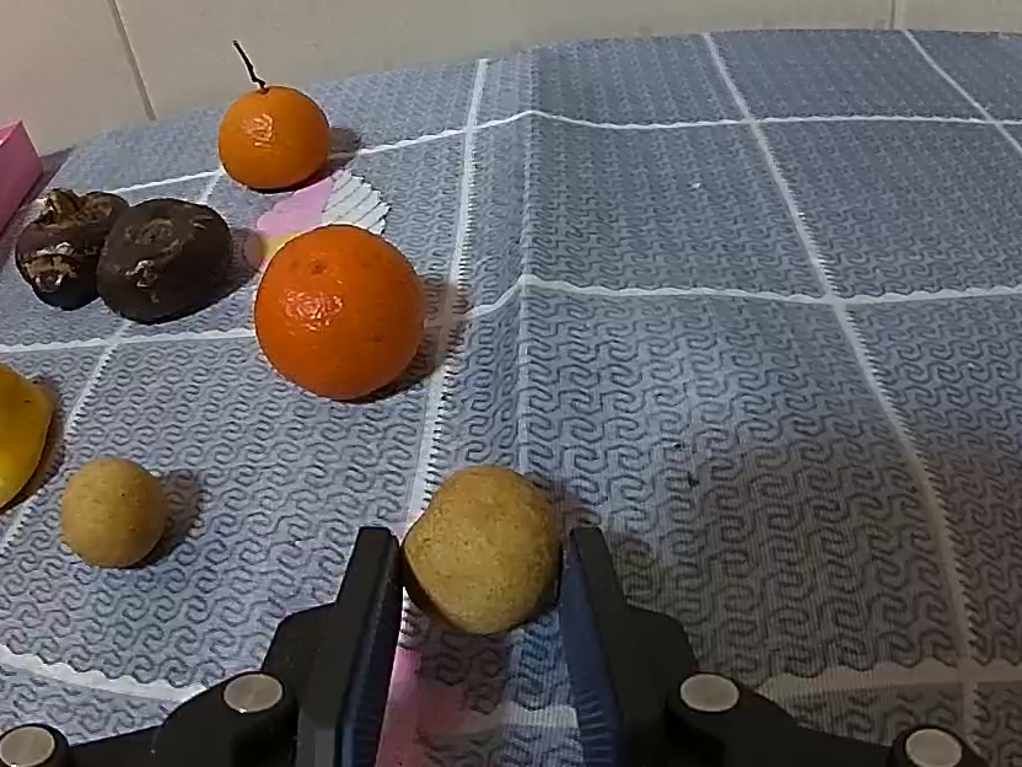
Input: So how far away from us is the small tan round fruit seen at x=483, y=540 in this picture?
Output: 109 mm
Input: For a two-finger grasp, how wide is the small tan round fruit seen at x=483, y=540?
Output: 22 mm
